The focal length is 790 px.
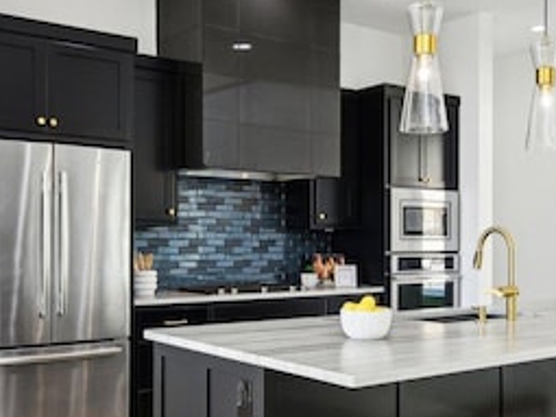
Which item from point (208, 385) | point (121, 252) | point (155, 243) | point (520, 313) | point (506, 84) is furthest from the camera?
point (506, 84)

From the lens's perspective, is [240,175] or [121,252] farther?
[240,175]

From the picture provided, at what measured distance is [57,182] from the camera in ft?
13.6

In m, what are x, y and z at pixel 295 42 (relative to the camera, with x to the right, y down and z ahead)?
(0.12, -1.08, 5.28)

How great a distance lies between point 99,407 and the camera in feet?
14.0

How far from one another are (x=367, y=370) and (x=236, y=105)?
321cm

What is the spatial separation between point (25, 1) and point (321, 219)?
240 centimetres

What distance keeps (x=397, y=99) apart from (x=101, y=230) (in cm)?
260

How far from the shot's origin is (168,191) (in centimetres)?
505

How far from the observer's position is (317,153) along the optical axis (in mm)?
5396

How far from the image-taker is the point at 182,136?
5.04 meters

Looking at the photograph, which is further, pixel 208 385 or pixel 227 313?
pixel 227 313

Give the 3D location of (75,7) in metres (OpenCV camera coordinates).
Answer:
(-1.24, -1.23, 5.05)

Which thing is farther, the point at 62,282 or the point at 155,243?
the point at 155,243

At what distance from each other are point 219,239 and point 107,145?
141 centimetres

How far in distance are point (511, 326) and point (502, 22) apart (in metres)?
3.83

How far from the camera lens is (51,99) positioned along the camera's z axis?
4.25 metres

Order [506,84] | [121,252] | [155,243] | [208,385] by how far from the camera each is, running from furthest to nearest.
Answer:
[506,84], [155,243], [121,252], [208,385]

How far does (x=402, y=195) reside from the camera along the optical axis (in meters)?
5.83

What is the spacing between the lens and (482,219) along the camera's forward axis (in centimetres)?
596

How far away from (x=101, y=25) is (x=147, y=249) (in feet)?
4.76

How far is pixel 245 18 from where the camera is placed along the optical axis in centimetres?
505

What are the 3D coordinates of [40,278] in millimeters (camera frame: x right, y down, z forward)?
(-1193, 356, 4078)
